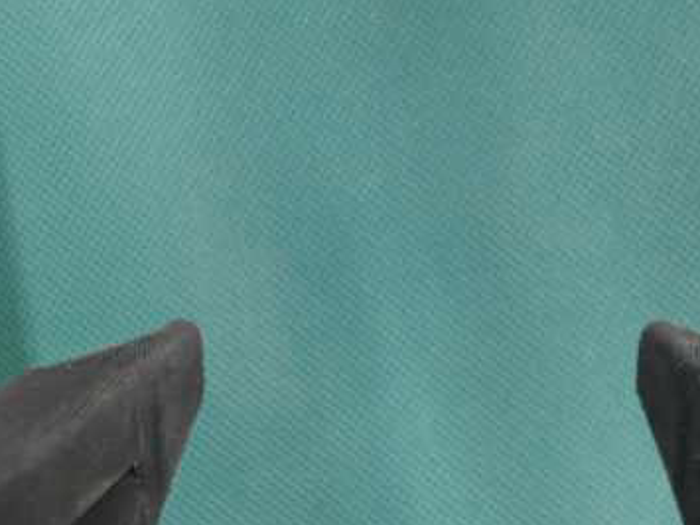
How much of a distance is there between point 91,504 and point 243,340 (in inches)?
3.34

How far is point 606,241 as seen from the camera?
0.717 ft

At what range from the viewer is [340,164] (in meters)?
0.223

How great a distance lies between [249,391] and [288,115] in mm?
50

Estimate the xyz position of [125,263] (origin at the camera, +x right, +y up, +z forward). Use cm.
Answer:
(-4.0, 0.0, 22.6)

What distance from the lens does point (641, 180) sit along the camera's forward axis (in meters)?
0.218

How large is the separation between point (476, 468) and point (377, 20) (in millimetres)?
81

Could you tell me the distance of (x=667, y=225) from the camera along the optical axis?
21.8 cm

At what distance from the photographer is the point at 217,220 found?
225 mm

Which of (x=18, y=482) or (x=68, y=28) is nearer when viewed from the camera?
(x=18, y=482)

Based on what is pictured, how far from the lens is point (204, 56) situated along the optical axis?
0.227 m

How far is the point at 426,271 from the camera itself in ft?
0.725

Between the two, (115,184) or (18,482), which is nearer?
(18,482)

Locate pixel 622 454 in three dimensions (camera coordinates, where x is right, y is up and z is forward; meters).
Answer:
(0.047, -0.033, 0.216)

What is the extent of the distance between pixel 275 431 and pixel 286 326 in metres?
0.019

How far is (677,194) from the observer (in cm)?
21.8

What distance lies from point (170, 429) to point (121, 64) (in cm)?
9.4

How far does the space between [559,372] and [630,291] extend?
0.019 m

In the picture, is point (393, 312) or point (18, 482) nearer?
point (18, 482)

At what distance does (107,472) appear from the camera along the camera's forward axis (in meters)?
0.135

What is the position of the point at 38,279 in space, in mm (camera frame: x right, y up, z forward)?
(-56, -3, 227)
